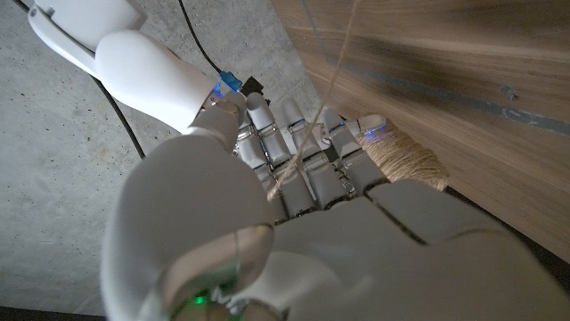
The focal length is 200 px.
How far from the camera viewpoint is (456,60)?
10.13 inches

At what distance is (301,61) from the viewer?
2.501 feet

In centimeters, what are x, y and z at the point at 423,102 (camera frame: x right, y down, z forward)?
(25.7, -10.5, 35.6)

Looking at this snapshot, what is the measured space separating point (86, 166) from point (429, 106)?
996 mm

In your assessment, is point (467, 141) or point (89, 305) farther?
point (89, 305)

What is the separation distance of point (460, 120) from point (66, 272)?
141.4cm

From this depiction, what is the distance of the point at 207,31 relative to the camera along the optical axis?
0.620m

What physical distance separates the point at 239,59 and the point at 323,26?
1.078ft

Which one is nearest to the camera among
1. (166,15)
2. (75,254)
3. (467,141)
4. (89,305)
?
(467,141)

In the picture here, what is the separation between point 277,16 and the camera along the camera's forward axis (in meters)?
0.669

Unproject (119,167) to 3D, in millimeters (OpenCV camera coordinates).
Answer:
(-588, 4, 724)

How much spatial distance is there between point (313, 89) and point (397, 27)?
559mm

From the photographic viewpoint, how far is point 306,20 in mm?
529

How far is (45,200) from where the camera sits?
27.17 inches

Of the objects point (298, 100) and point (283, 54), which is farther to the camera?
point (298, 100)

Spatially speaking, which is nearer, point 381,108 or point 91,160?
point 381,108

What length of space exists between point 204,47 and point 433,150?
0.690 metres

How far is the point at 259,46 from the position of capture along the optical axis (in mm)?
694

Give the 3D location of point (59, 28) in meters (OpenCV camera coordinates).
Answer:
(-0.198, -0.113, 0.177)

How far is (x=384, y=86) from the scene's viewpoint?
1.403ft

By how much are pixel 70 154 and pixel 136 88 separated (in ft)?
2.345

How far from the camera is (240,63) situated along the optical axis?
2.289 feet

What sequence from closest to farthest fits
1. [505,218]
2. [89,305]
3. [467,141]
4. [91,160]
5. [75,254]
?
[467,141] < [505,218] < [91,160] < [75,254] < [89,305]
